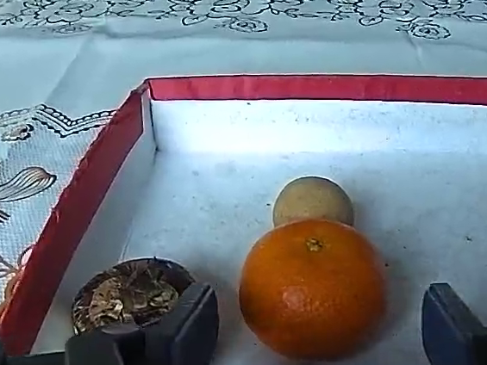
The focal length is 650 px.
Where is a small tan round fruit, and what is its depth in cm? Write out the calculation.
Pixel: (309, 197)
Edges: (275, 202), (350, 200)
Size in pixels = sqrt((350 - 275)^2 + (202 - 200)^2) = 75 px
Physical size ≈ 2.5 cm
Distance = focal length * physical size / size in pixels = 650 * 2.5 / 75 = 21.7 cm
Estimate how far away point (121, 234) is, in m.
0.23
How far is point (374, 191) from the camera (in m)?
0.26
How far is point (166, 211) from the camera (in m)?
0.24
